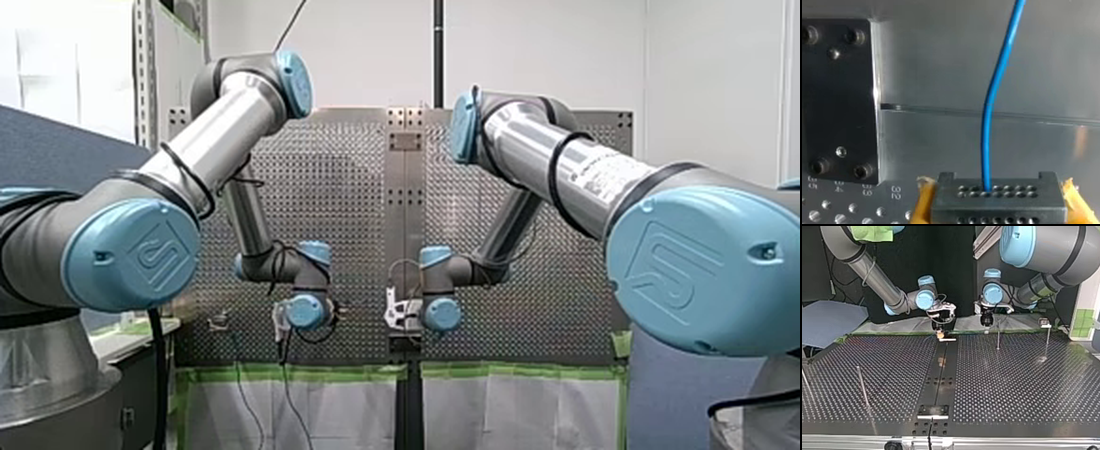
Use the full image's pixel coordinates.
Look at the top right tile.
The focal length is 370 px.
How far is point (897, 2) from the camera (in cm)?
20.7
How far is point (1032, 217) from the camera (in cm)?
10.8
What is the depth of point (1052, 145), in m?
0.208
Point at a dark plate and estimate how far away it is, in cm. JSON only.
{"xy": [839, 98], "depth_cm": 22.5}
